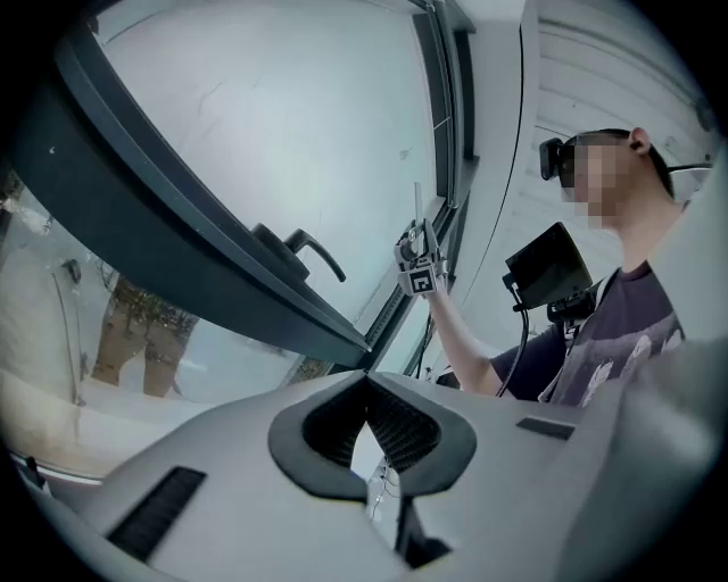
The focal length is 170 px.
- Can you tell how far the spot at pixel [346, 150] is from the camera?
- 28 centimeters
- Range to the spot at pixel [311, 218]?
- 28 centimeters
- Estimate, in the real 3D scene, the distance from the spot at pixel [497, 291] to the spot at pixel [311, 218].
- 282 centimeters
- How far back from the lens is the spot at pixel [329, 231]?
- 33 centimeters
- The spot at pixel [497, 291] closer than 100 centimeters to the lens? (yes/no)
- no
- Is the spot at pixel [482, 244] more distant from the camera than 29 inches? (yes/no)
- yes
